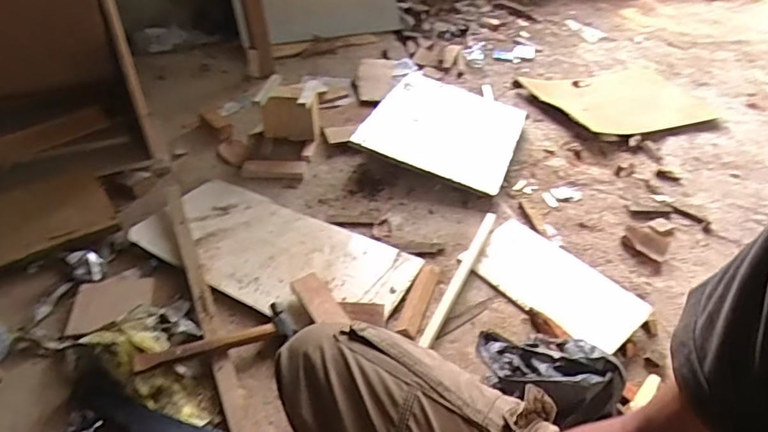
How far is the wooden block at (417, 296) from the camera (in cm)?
96.7
